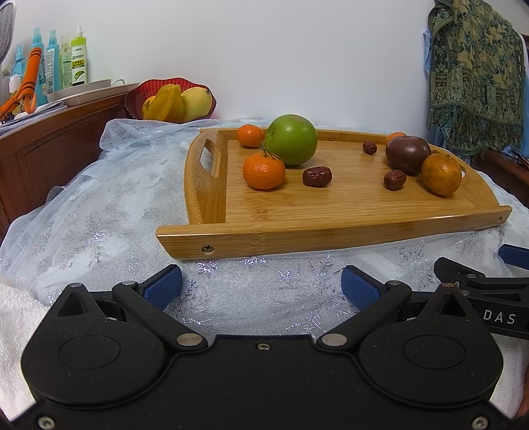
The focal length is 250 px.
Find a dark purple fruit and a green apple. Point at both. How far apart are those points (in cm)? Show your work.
Dark purple fruit: at (314, 176), depth ≈ 23.5 cm
Green apple: at (291, 138), depth ≈ 25.0 cm
Gap across the image ≈ 4.8 cm
Depth gap = 25.0 − 23.5 = 1.5 cm
Straight-line distance = √(gap across the image² + depth gap²) = √(4.8² + 1.5²) = 5.0 cm
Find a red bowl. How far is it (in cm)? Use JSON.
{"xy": [135, 99], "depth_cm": 49.5}
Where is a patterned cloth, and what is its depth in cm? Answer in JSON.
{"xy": [462, 111], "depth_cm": 52.8}
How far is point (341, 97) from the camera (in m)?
0.673
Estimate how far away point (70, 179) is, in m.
0.325
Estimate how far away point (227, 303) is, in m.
0.138
